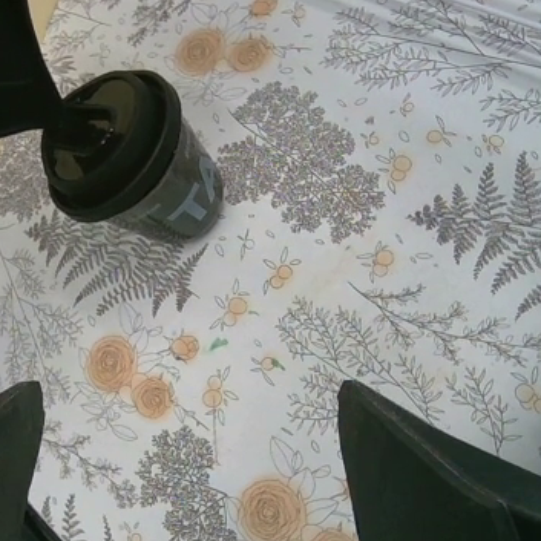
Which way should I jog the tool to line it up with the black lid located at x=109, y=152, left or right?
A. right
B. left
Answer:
B. left
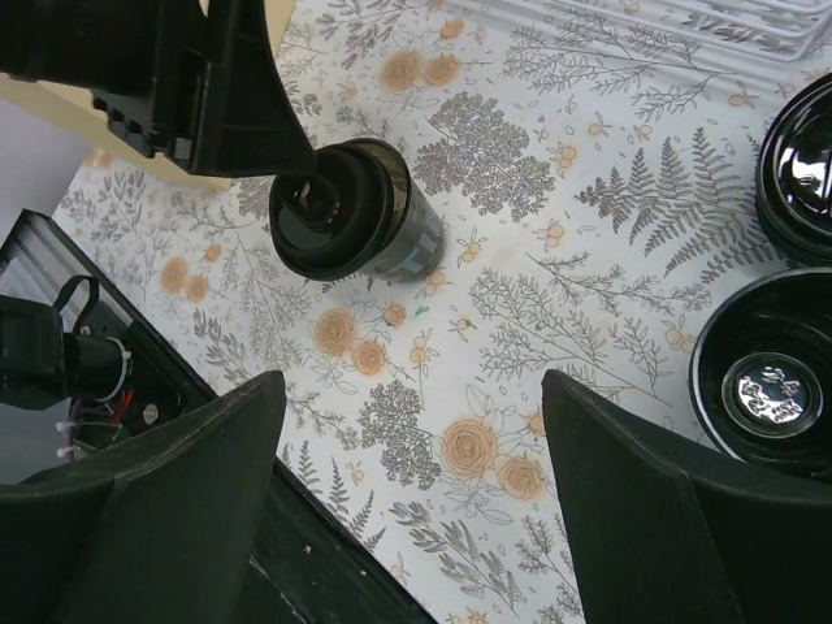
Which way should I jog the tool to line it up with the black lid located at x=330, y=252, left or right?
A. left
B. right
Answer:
A. left
